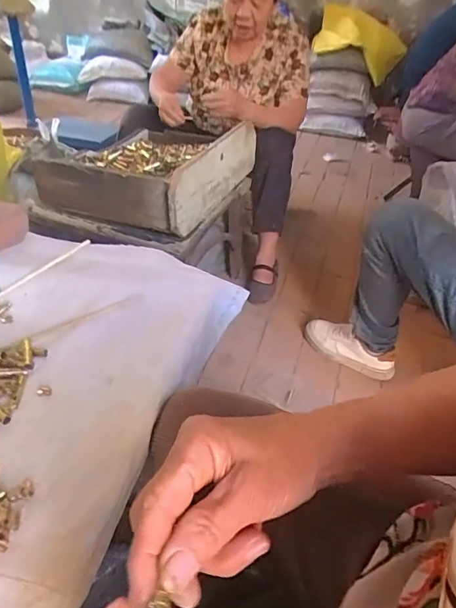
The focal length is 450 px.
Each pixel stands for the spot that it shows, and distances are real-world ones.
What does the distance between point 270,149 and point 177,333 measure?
965 millimetres

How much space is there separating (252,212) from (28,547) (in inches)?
45.81

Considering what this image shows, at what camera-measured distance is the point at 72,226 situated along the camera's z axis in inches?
40.02

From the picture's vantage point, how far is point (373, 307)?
1.10 metres

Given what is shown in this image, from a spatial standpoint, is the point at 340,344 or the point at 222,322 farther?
the point at 340,344

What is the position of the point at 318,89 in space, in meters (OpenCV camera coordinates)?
(0.512, -1.217, 2.547)

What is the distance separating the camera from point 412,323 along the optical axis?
4.634 ft

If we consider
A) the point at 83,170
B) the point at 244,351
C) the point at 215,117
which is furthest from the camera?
the point at 215,117

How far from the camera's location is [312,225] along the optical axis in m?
1.77

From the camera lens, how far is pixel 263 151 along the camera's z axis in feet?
4.27

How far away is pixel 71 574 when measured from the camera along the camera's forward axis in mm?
319

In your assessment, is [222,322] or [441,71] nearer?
[222,322]

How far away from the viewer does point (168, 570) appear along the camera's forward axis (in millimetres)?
207

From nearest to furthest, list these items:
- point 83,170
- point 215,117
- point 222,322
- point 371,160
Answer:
1. point 222,322
2. point 83,170
3. point 215,117
4. point 371,160

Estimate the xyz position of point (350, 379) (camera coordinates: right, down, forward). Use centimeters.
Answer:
(33.8, 20.8, 123.5)

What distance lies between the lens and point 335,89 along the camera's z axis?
2551 mm

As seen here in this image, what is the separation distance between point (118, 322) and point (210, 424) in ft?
0.95

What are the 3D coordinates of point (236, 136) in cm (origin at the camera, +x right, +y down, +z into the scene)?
(2.1, -41.6, 111.3)

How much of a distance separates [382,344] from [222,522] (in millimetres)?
1030

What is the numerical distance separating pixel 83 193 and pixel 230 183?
15.34 inches

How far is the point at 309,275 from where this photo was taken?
169.5 centimetres

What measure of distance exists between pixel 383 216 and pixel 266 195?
1.443ft

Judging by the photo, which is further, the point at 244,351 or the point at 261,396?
the point at 244,351
